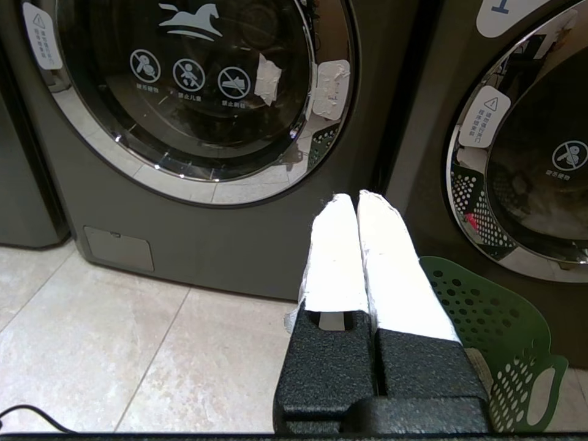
1. camera to the spot at (40, 214) distance pls
(Unit: inches) Return JSON.
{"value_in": 40.0}
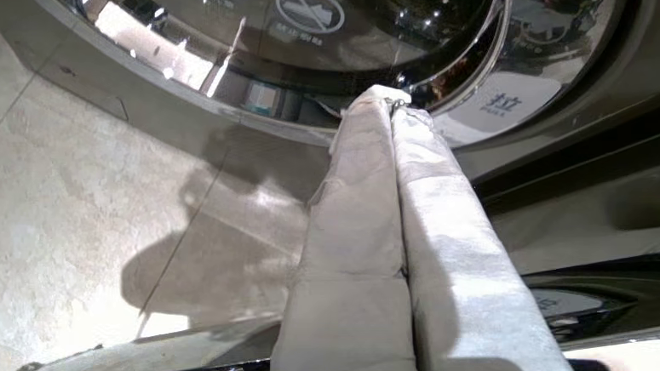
2. camera to the spot at (77, 231) distance pls
(Unit: inches) Return JSON.
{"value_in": 36.1}
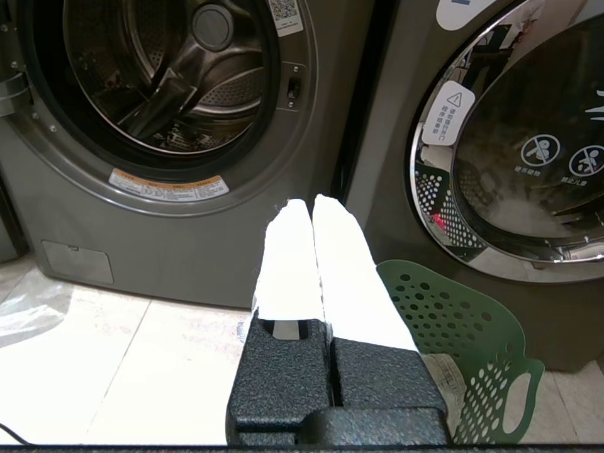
3. camera to the spot at (501, 426) distance pls
(Unit: inches) Return JSON.
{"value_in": 24.2}
